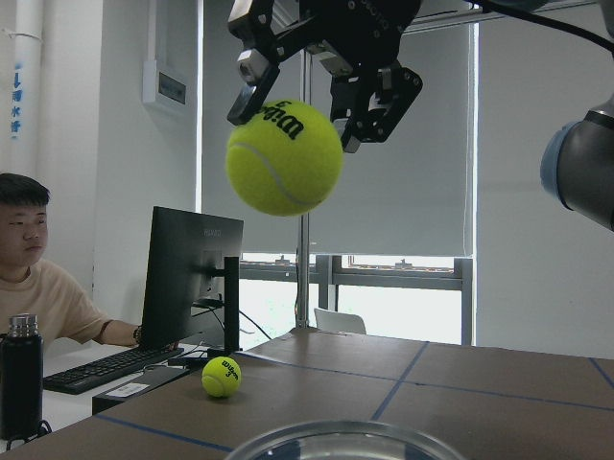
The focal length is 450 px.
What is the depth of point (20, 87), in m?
2.155
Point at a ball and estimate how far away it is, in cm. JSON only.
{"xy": [284, 155], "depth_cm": 25.3}
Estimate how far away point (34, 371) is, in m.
0.838
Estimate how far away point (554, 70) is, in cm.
219.3
